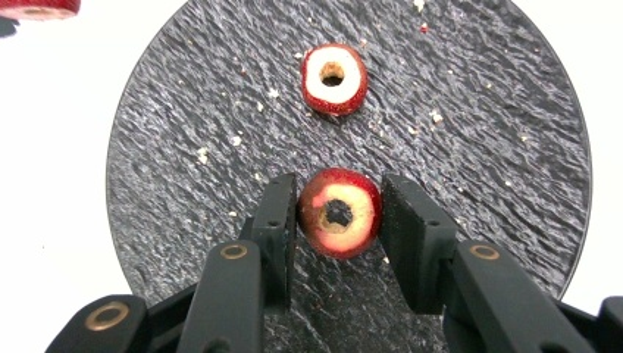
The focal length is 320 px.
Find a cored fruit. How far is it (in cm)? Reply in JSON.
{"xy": [356, 219], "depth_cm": 8.7}
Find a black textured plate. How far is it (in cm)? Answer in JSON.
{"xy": [498, 161], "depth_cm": 13.8}
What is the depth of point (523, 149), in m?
0.14
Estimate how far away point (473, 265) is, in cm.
6.2
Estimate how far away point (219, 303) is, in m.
0.05
